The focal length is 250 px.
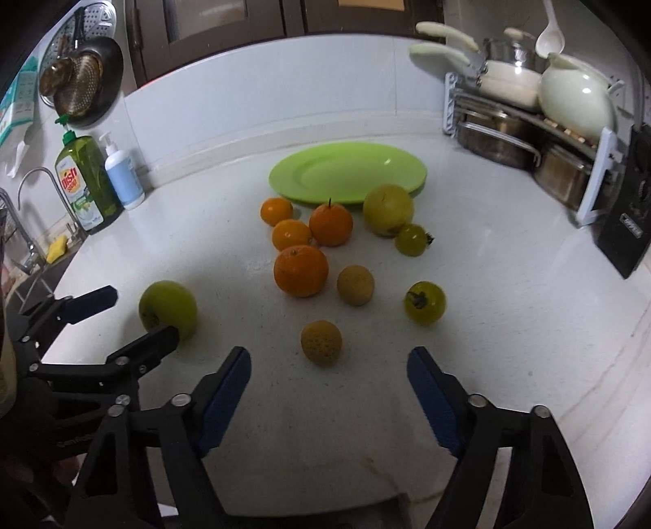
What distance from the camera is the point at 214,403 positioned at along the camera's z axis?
0.070 meters

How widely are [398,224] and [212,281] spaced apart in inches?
7.10

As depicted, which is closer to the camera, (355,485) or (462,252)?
(355,485)

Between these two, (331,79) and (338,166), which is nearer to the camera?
(338,166)

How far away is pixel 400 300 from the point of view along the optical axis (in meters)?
0.186

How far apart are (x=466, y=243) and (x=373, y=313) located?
13.0cm

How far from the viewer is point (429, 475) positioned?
9.9cm

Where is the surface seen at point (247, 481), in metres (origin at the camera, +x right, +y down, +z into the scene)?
(-0.048, 0.118, 0.105)

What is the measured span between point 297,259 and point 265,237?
0.096 metres

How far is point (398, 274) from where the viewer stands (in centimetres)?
20.5

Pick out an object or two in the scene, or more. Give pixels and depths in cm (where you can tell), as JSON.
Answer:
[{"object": "small brown bumpy fruit", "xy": [322, 342], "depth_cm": 14.5}, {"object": "pump bottle", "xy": [122, 175]}, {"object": "smooth brown fruit", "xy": [355, 285], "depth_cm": 17.5}, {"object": "sink tap", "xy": [60, 193]}, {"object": "largest", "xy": [301, 271], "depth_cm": 17.7}, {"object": "knife block", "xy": [627, 220]}]

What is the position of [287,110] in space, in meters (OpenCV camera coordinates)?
(-0.087, -0.352, 0.429)

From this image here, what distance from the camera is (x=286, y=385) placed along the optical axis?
0.149 meters

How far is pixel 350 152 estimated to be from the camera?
0.385m

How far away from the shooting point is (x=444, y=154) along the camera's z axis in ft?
1.324

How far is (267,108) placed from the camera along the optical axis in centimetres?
41.6

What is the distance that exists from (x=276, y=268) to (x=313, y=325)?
0.058m

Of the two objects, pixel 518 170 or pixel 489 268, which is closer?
pixel 489 268
